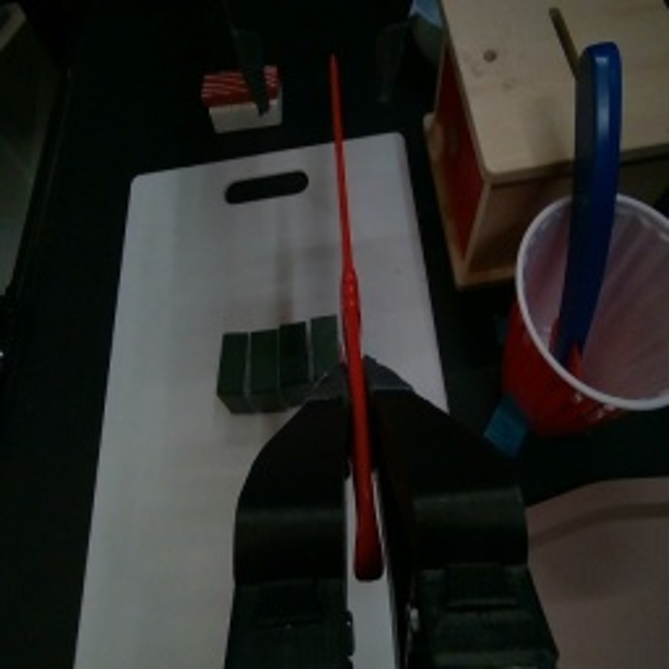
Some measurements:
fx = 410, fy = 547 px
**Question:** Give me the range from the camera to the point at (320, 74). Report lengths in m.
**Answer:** 0.450

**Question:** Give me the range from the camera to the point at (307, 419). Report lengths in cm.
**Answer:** 10.0

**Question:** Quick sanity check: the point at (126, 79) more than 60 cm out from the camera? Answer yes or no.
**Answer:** no

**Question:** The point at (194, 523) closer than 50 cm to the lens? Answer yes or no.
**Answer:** yes

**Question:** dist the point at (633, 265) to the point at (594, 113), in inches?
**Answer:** 3.2

